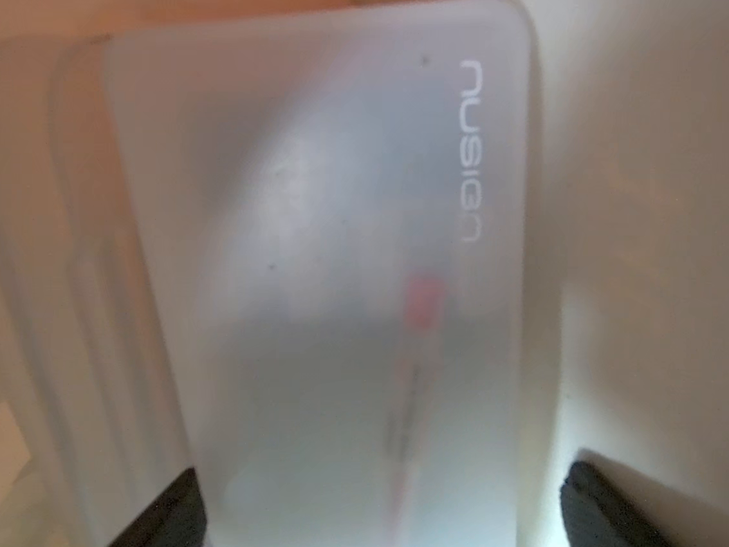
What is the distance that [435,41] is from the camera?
0.227 feet

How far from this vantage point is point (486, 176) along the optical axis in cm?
7.3

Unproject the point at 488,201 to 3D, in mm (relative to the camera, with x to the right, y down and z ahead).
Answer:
(22, -12, 75)

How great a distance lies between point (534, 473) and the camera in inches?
3.89

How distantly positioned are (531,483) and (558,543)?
12 mm

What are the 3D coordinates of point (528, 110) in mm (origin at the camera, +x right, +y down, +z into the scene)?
(31, -29, 77)

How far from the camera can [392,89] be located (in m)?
0.071

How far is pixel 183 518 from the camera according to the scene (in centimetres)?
8.9

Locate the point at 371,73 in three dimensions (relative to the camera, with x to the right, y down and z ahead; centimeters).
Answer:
(0.1, -3.1, 7.0)

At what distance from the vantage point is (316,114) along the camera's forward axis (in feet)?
0.236

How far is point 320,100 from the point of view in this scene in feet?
0.234

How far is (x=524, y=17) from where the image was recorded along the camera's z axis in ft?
0.227

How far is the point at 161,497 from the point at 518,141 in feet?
0.298

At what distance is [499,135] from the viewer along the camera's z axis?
0.235 ft
